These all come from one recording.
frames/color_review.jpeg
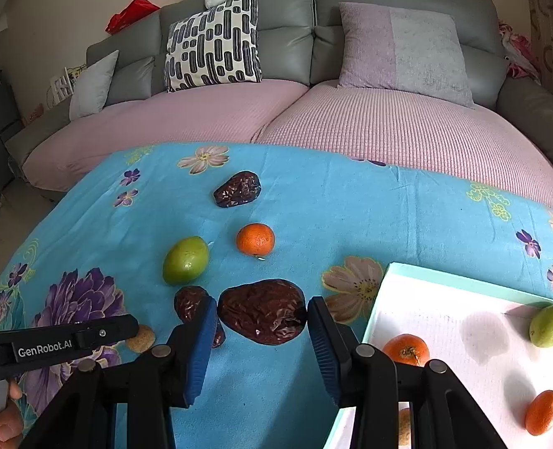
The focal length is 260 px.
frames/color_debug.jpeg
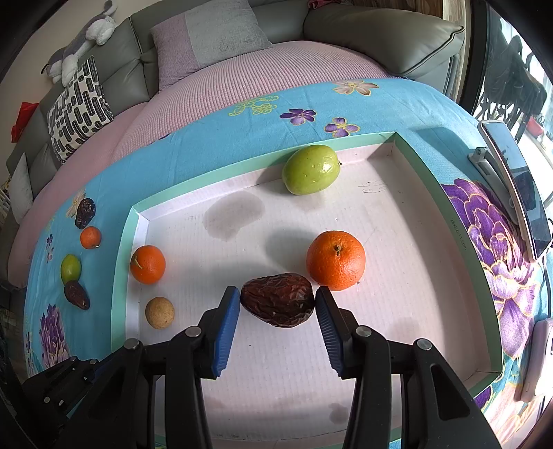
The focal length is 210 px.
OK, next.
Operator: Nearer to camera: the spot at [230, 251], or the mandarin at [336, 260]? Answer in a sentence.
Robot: The mandarin at [336, 260] is nearer.
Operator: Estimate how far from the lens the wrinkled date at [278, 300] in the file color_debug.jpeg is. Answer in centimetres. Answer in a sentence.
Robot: I'd say 11.6 cm.
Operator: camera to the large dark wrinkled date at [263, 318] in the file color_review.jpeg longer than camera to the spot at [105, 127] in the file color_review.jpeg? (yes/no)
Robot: No.
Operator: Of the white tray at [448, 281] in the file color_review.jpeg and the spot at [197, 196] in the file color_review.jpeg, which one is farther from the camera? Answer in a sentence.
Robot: I'd go with the spot at [197, 196] in the file color_review.jpeg.
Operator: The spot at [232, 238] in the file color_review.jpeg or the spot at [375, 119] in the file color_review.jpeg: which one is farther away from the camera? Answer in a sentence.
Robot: The spot at [375, 119] in the file color_review.jpeg is further away.
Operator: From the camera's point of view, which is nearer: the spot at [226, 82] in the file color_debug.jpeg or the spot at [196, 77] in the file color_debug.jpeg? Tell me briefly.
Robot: The spot at [226, 82] in the file color_debug.jpeg, I think.
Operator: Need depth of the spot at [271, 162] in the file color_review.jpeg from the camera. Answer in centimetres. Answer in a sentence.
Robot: That's 35.2 cm.
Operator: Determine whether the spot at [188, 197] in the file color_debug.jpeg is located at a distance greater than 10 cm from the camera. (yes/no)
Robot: Yes.
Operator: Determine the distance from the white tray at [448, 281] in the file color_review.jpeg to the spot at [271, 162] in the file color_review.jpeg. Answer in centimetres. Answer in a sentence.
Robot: The distance is about 26.8 cm.
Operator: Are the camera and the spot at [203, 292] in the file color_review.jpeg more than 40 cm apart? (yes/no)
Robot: No.
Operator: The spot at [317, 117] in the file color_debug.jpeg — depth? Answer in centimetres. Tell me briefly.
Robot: 23.9 cm, roughly.
